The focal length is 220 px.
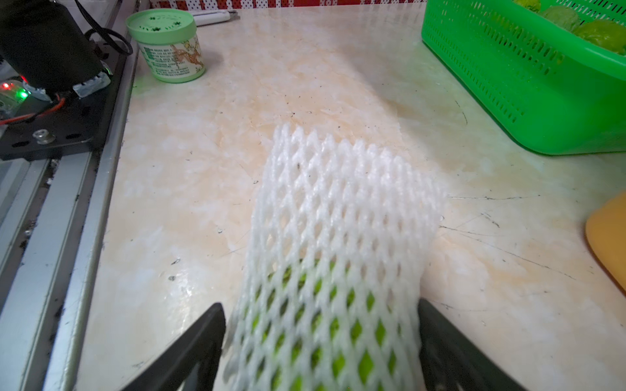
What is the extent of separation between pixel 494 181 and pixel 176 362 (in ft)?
0.874

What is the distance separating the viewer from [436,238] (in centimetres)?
17.3

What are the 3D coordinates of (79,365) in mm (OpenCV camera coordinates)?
(-124, 85, 115)

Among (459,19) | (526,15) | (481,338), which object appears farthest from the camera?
(459,19)

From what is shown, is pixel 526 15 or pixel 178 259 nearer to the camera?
pixel 178 259

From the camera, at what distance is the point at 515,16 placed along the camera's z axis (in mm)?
205

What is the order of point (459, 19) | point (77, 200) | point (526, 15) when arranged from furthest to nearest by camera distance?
point (459, 19)
point (526, 15)
point (77, 200)

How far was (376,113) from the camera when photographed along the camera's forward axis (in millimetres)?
263

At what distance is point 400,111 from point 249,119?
18.0cm

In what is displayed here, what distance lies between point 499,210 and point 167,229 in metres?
0.273

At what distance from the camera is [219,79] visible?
281mm

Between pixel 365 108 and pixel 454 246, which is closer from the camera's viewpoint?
pixel 454 246

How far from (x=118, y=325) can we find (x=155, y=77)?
26.7 centimetres

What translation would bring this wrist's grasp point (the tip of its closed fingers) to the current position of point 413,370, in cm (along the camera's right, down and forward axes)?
(3.4, 0.8, -1.8)

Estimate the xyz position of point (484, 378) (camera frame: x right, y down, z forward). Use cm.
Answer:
(4.6, 4.8, 6.0)

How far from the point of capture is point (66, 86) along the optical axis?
0.215 m

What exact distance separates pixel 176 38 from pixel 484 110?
1.238ft

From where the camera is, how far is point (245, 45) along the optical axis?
0.342m

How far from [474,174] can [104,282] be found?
30.9 centimetres

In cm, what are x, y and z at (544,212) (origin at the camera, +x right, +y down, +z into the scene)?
(20.5, 1.7, 19.5)

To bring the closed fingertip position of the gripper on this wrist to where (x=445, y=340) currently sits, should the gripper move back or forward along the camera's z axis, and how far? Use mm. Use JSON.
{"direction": "back", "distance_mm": 21}

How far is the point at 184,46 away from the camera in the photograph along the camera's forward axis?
0.246 metres

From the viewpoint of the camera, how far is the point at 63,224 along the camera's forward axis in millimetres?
157

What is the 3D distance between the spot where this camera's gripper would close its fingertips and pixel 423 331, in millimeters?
43

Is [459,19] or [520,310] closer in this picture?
[520,310]

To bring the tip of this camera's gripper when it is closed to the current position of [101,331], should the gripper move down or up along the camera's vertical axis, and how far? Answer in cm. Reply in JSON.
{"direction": "down", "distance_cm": 2.3}

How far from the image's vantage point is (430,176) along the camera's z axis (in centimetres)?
21.0
